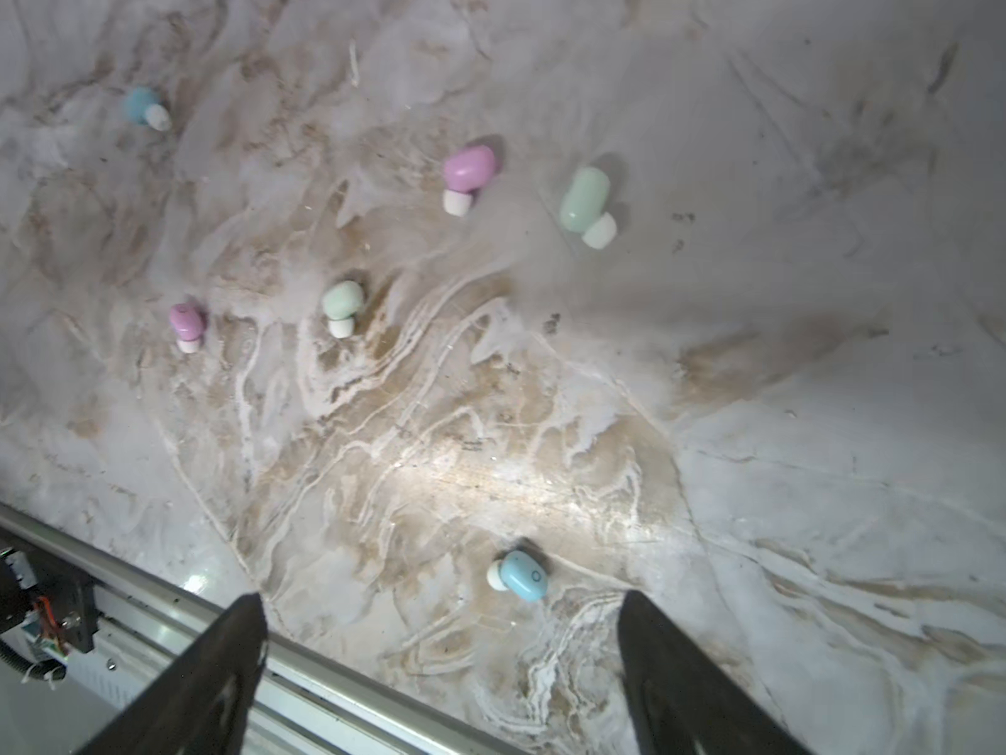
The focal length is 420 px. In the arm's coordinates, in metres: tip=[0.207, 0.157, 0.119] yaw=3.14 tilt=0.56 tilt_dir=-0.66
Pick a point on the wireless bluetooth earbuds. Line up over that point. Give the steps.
Wireless bluetooth earbuds: pixel (344, 301)
Spot straight below the gripper: (541, 463)
Error right in the image ≈ -0.094 m
Error up in the image ≈ 0.068 m
Image right, in the arm's axes = (cos(yaw), sin(yaw)) = (cos(3.14), sin(3.14)) = (-1.000, 0.002)
Image up, in the arm's axes = (-sin(yaw), cos(yaw)) = (-0.002, -1.000)
Move = error right × image right + error up × image up = -0.094 × (-1.000, 0.002) + 0.068 × (-0.002, -1.000) = (0.094, -0.068) m
New position = tip + move = (0.207, 0.157) + (0.094, -0.068) = (0.301, 0.089) m
Length of the move = √(0.094² + (-0.068)²) = 0.116 m
Lined up before the move (within 0.02 m)? 0.116 ≥ 0.02, so no
